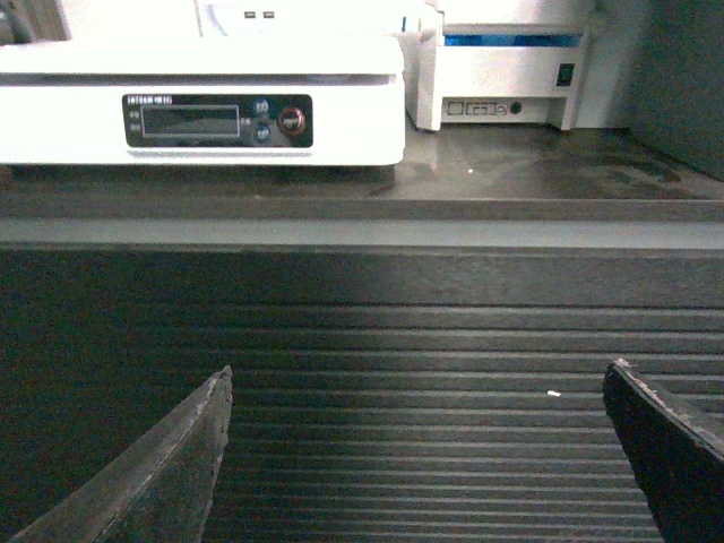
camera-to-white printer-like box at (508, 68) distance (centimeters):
46.9
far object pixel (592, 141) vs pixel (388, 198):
pixel (592, 141)
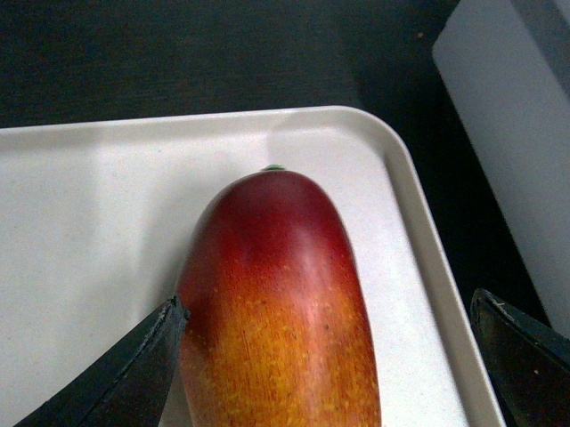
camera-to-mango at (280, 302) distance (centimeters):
9.4
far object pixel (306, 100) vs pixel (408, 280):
pixel (306, 100)
